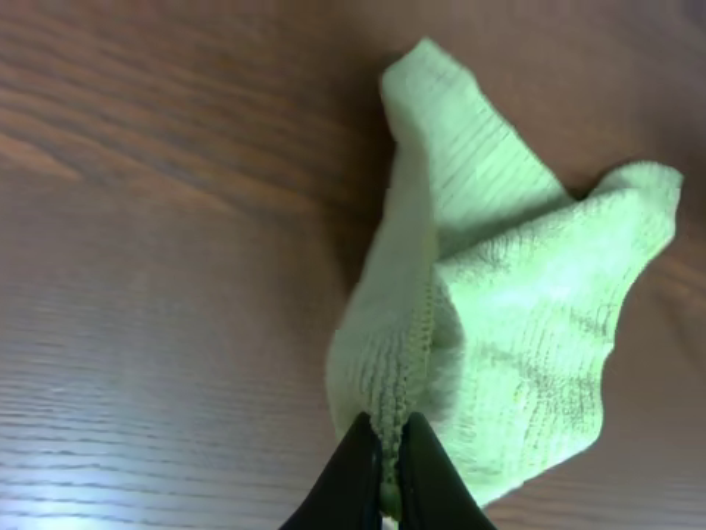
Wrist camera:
From where this photo was taken, how far away is the counter located at x=88, y=295?
[A] 12 cm
[B] 23 cm
B
Less than 10 cm from the camera: is that where the cloth located at x=514, y=308 is?
[A] Yes
[B] No
B
Can you tell how far pixel x=499, y=102 is from the camera?
[A] 58 cm
[B] 31 cm
B
Depth ordering question: pixel x=556, y=66 in front of pixel x=172, y=66 relative to the camera?
[A] Yes
[B] No
B
